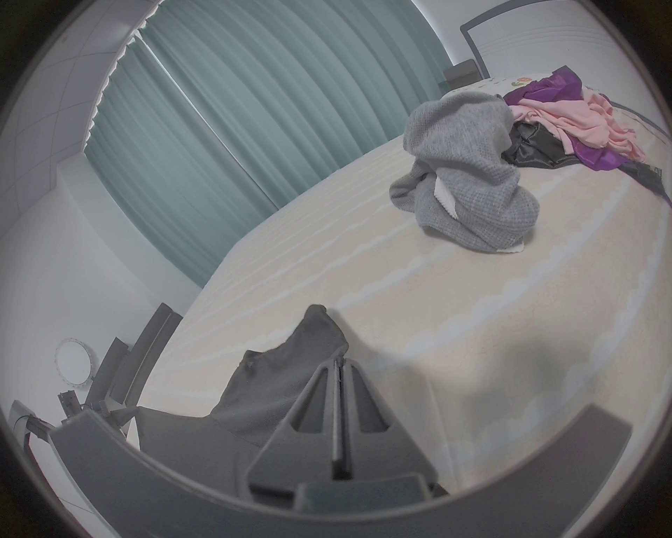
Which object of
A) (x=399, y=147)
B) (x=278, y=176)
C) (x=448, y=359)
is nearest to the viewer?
(x=448, y=359)

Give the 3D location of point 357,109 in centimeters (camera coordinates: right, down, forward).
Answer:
(14.7, -106.6, 97.3)

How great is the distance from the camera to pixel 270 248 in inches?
21.59

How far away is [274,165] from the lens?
1.220 m

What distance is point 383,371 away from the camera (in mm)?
123

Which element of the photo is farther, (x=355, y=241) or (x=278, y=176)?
(x=278, y=176)

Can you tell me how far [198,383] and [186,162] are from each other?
1.820 meters

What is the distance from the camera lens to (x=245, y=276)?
503 millimetres

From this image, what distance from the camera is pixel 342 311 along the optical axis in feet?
0.626

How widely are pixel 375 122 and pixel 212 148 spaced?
4.169 feet

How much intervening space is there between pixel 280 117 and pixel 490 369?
4.993ft

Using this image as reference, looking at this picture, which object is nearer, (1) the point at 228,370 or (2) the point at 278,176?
(1) the point at 228,370

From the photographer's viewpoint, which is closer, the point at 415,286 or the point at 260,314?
the point at 415,286

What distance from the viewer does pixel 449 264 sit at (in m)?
0.152

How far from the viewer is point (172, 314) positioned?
1.613m

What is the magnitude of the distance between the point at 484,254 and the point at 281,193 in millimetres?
1475

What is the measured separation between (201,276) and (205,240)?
68.3cm

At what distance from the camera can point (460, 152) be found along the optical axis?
0.402ft

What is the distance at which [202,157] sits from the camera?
1165 mm

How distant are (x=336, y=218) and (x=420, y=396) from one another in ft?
1.175

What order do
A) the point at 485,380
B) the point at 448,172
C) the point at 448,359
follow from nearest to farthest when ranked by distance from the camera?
the point at 485,380, the point at 448,359, the point at 448,172

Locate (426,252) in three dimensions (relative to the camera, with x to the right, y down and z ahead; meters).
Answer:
(0.096, -0.018, 0.178)

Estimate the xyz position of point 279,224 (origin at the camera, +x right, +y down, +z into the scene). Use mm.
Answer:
(-241, -191, 748)
